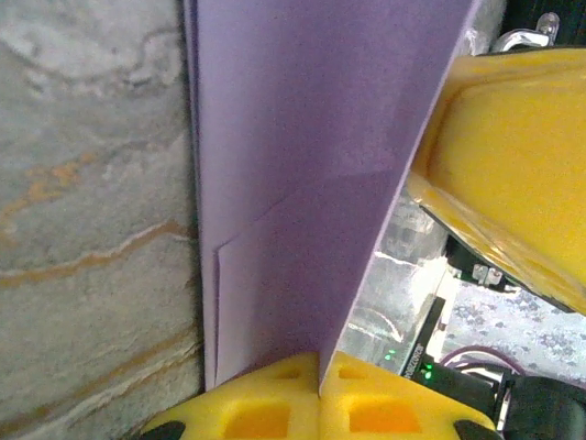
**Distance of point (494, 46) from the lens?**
Roughly 27.6 cm from the viewpoint.

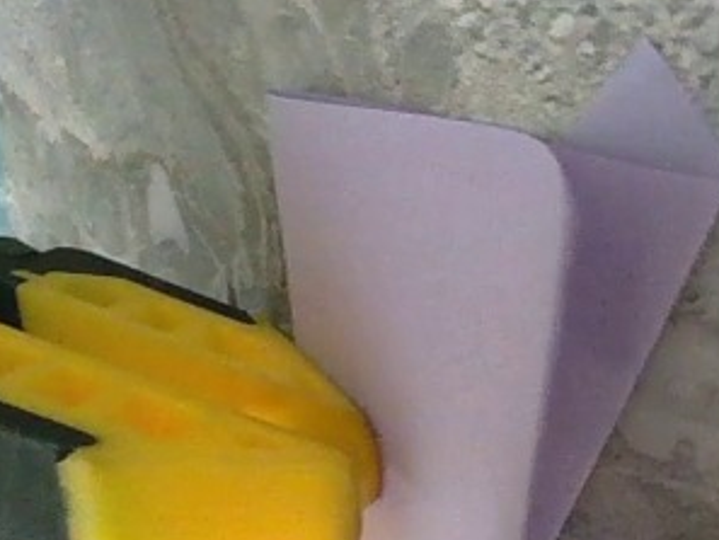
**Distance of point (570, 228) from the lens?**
Roughly 9.8 cm from the viewpoint.

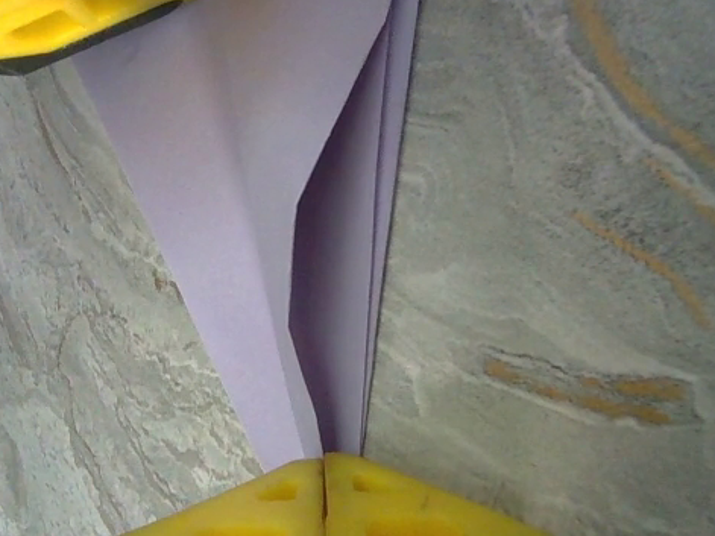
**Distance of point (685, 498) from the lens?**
Roughly 6.7 cm from the viewpoint.

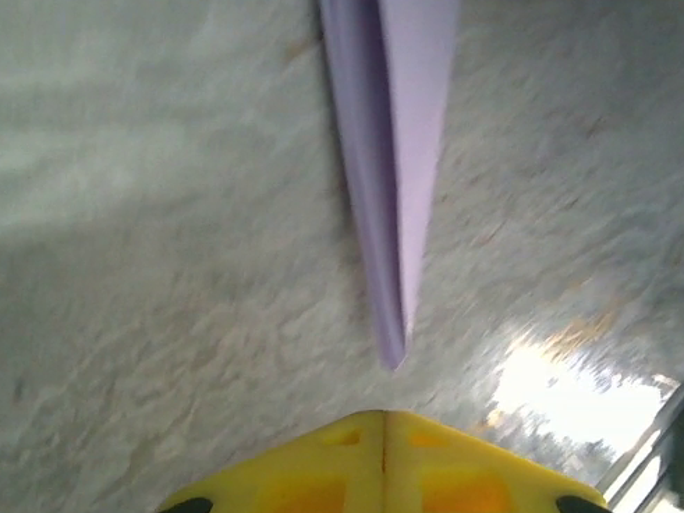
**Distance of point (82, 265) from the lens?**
Roughly 8.0 cm from the viewpoint.

